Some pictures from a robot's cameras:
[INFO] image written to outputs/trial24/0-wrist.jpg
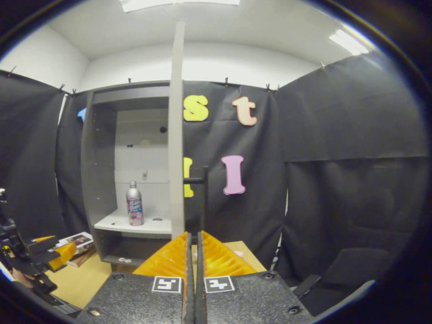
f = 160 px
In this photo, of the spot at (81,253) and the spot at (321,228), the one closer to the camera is the spot at (81,253).
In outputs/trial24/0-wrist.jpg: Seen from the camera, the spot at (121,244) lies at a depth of 63 cm.
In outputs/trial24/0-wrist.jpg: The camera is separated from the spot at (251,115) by 120 cm.
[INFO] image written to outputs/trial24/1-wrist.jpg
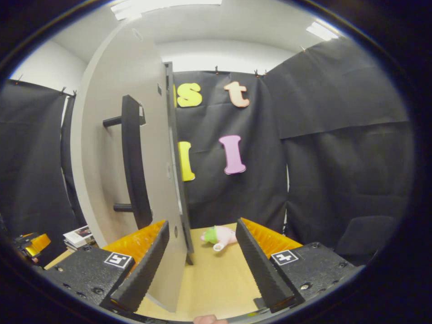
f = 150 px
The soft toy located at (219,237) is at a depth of 61 cm.
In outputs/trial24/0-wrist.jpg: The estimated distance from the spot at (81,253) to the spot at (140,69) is 182 cm.
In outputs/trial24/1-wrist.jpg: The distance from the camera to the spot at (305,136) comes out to 89 cm.
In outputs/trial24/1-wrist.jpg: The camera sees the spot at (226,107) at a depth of 106 cm.
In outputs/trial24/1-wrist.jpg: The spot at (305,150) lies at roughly 92 cm from the camera.
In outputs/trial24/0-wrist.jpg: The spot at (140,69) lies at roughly 121 cm from the camera.
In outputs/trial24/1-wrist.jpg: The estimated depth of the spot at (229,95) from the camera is 107 cm.
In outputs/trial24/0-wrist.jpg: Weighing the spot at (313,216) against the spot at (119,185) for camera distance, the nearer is the spot at (119,185).
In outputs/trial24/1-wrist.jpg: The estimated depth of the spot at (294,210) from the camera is 105 cm.
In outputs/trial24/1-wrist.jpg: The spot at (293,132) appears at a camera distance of 98 cm.
